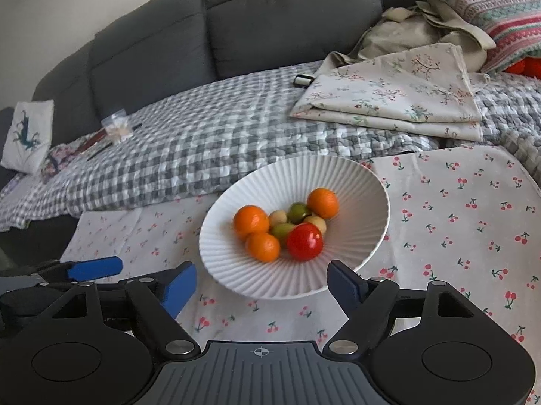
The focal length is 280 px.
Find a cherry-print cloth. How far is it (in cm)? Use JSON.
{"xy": [472, 223], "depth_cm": 24.0}
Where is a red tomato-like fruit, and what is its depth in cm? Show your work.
Pixel: (304, 241)
Opposite edges: (298, 224), (310, 259)
Size in the image = sqrt((310 - 298)^2 + (259 - 224)^2) = 37 px
True size: about 3.7 cm
Depth = focal length * true size / size in the image = 280 * 3.7 / 37 = 28.0 cm
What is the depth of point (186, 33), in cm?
82.6
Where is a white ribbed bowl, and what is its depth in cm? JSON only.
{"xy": [354, 236], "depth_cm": 27.0}
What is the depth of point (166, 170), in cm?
47.6
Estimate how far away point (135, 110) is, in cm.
96.0
